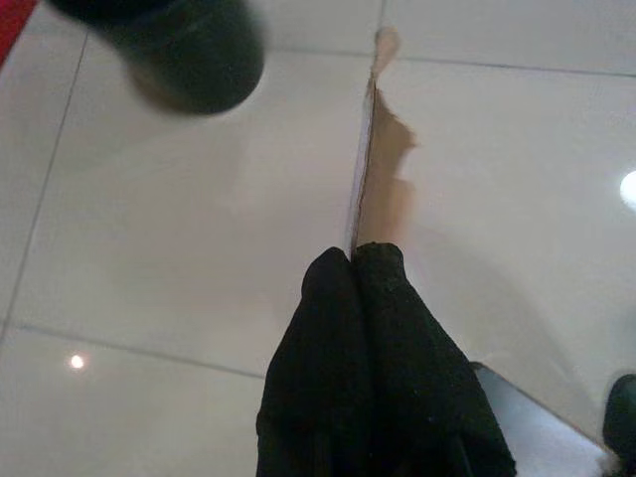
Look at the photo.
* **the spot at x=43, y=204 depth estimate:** 27 in
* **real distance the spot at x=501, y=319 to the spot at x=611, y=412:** 7 in
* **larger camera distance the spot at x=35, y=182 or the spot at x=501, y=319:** The spot at x=35, y=182
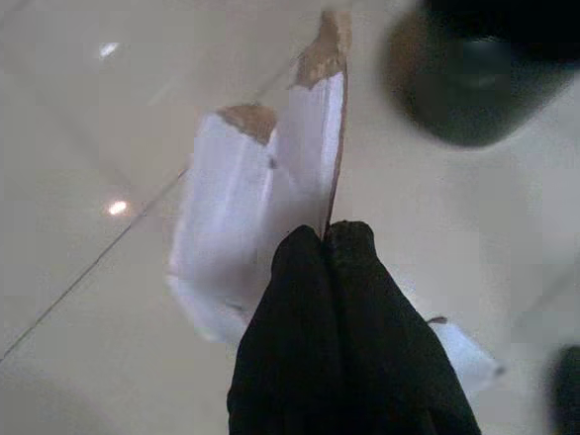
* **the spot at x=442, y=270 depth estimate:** 23 in
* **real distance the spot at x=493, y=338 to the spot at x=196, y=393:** 17 in
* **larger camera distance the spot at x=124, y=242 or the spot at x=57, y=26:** The spot at x=57, y=26
